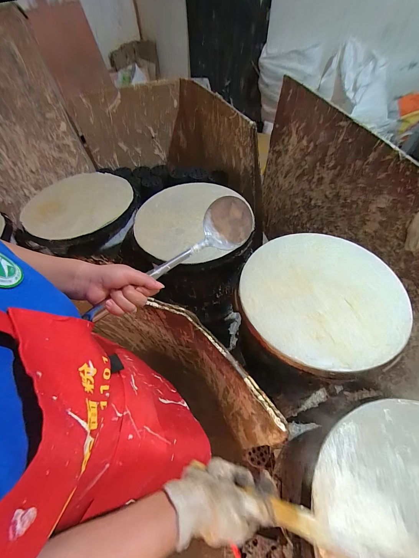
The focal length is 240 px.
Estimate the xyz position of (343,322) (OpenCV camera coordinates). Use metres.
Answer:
(0.297, 0.095, 0.526)

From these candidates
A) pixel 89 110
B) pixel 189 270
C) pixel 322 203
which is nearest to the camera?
pixel 189 270

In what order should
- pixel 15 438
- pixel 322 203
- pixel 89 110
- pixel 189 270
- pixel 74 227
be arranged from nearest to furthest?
pixel 15 438, pixel 189 270, pixel 74 227, pixel 322 203, pixel 89 110

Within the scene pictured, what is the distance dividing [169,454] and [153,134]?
5.349 ft

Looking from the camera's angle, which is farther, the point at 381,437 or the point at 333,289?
the point at 333,289

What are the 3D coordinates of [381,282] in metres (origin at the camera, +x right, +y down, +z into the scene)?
(0.425, 0.008, 0.590)

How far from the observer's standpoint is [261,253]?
2.194 feet

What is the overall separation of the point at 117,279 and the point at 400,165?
2.754 feet

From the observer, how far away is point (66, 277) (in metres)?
0.35

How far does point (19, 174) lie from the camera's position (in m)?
1.33

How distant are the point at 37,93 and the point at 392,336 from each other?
1778 mm

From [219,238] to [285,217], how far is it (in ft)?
3.67

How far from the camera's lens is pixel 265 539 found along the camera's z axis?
889 millimetres

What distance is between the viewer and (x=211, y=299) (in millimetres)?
883

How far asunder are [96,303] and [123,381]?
16.9 cm

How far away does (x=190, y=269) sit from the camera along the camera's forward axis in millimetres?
688

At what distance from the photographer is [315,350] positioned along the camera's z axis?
497mm

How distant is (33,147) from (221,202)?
4.688 ft

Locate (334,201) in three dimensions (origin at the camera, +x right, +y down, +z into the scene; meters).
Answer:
(0.517, -0.322, 0.986)

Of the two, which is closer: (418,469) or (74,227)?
(418,469)

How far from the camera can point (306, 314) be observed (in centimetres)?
54.4

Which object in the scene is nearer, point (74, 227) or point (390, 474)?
point (390, 474)

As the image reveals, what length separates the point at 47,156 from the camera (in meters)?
1.32
